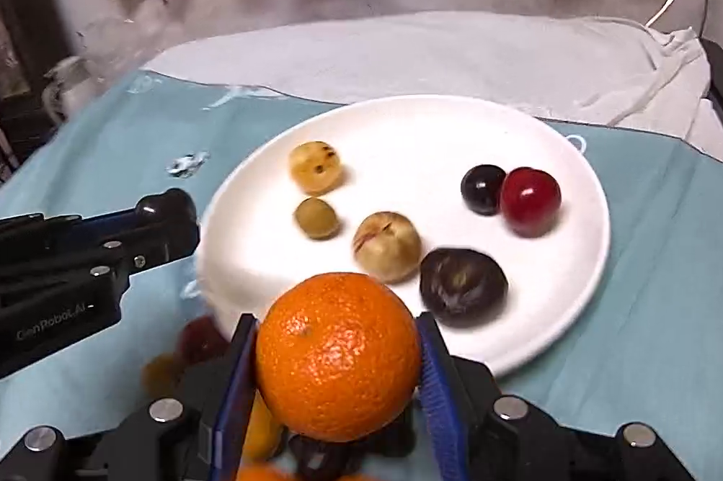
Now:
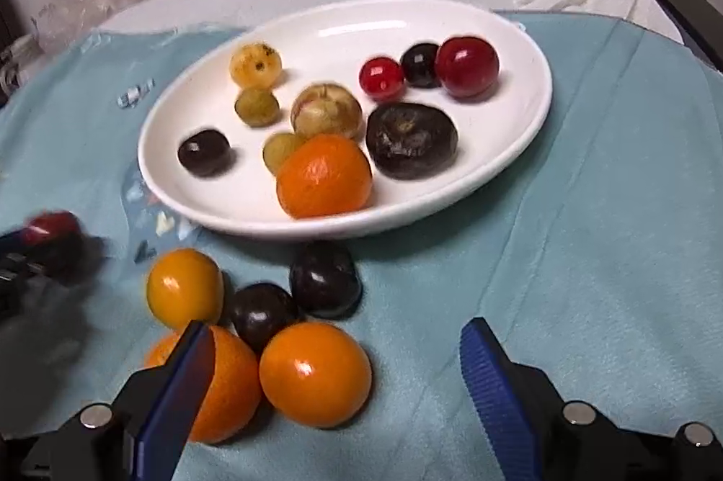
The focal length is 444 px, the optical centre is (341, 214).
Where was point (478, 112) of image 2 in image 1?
[535, 248]
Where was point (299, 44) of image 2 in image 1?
[358, 133]
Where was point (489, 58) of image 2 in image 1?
[551, 194]
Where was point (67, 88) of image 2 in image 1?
[115, 137]
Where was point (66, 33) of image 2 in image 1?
[114, 54]
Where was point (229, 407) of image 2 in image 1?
out of view
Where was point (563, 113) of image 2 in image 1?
[616, 261]
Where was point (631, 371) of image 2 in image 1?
out of view
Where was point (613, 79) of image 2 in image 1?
[667, 221]
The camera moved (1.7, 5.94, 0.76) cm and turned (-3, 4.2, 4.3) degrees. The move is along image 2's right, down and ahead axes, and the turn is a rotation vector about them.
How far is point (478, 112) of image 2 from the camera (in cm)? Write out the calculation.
Same point in image 1: (535, 248)
Lens distortion: too large to triangulate
Depth by eye: about 24.9 cm
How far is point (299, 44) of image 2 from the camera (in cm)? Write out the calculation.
Same point in image 1: (358, 133)
Lens distortion: too large to triangulate
Depth by eye: about 34.4 cm
